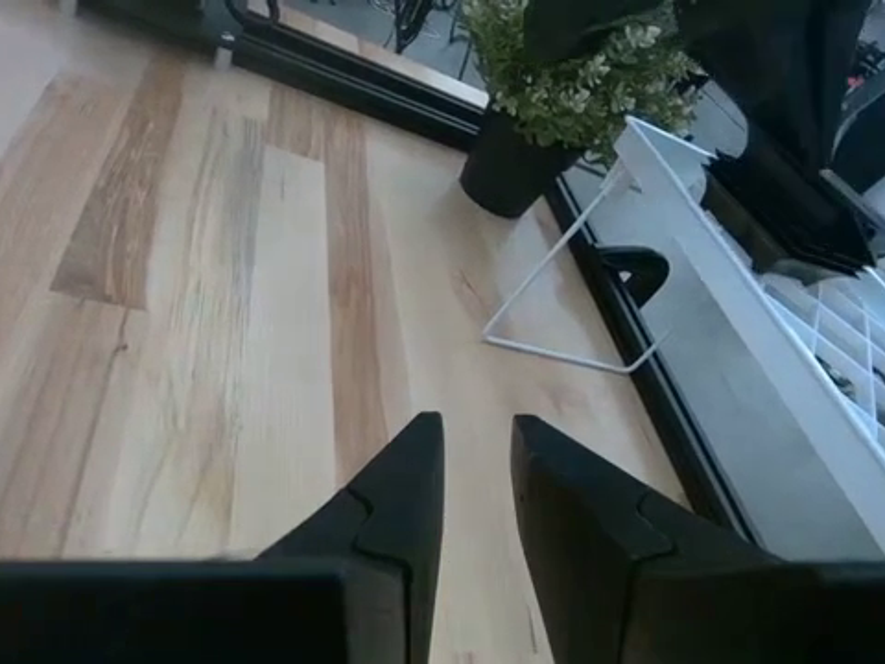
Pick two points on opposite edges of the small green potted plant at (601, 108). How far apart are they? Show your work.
Real size ≈ 13.9 cm
Edge pixels: (489, 108), (692, 108)
Size in the image = 692 − 489 = 203 px
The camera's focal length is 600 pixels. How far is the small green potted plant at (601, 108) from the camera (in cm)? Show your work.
Distance = focal length × real size / size in the image = 600 × 13.9 / 203 = 41.1 cm
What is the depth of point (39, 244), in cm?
26.8
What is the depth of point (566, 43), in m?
0.25
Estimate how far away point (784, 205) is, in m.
0.23
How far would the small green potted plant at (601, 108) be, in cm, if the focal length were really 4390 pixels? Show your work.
Distance = focal length × real size / size in the image = 4390 × 13.9 / 203 = 300.6 cm
